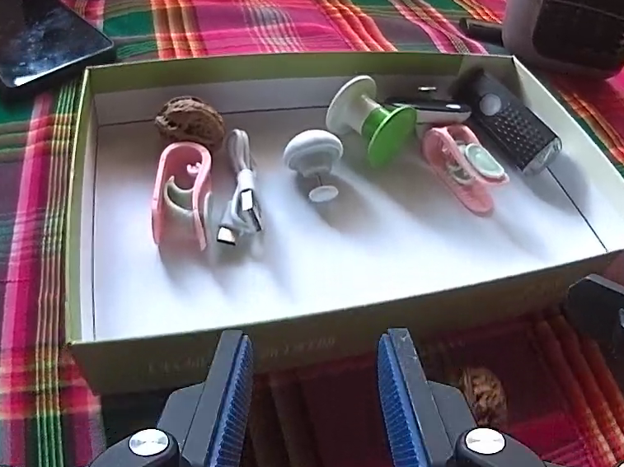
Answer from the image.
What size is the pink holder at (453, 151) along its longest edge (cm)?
4.4 centimeters.
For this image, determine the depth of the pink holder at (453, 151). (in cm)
23.3 centimeters.
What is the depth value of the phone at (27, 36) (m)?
0.279 meters.
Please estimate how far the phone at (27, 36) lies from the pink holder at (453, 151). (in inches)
10.7 inches.
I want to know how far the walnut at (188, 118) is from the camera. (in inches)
8.4 inches.
